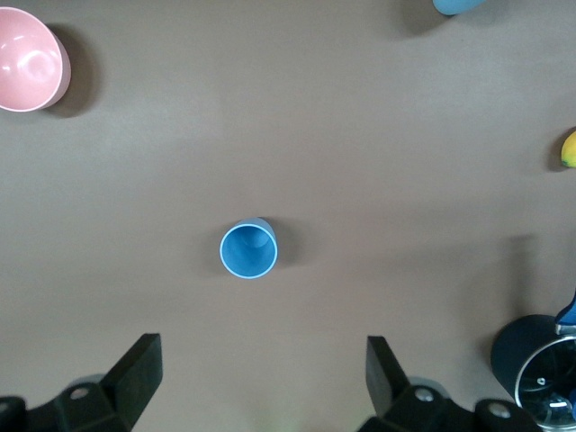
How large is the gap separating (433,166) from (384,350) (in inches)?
18.99

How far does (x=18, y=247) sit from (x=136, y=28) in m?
0.414

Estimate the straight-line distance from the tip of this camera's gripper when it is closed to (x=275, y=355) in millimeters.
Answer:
498

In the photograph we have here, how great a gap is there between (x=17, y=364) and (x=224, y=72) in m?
0.639

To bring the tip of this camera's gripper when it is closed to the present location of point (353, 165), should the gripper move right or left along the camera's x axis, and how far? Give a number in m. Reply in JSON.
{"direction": "right", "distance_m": 0.111}

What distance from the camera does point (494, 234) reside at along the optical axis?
22.67 inches

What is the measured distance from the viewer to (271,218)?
57.4 cm

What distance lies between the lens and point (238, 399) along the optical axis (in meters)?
0.644

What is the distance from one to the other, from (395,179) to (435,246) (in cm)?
13.3

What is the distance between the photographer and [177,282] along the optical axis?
0.598 m

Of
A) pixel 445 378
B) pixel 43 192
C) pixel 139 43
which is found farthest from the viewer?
pixel 445 378

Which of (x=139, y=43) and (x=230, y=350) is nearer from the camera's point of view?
(x=139, y=43)

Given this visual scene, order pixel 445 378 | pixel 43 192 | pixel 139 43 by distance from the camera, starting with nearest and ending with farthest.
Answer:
pixel 139 43, pixel 43 192, pixel 445 378

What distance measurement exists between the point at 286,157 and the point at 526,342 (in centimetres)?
48.0

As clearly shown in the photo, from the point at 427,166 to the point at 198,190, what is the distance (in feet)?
1.212

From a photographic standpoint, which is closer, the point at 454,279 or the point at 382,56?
the point at 382,56

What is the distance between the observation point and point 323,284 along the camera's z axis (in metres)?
0.596

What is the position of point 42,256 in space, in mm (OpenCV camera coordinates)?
(-424, 66, 590)

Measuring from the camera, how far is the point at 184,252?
58.7 cm

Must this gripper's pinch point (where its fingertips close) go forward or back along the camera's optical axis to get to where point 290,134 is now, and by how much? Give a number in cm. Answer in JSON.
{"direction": "forward", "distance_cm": 38.3}

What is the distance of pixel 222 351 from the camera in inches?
24.55

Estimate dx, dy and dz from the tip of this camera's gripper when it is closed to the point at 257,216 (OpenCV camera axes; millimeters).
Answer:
(-42, -61, 410)

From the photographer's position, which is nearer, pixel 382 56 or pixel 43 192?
pixel 382 56

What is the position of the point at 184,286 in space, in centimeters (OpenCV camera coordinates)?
(-18.2, 11.9, 59.9)

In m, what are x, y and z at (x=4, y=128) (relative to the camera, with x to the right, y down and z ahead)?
(-0.453, -0.142, 0.548)

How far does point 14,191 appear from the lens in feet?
1.864

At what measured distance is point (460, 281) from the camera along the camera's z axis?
59.3cm
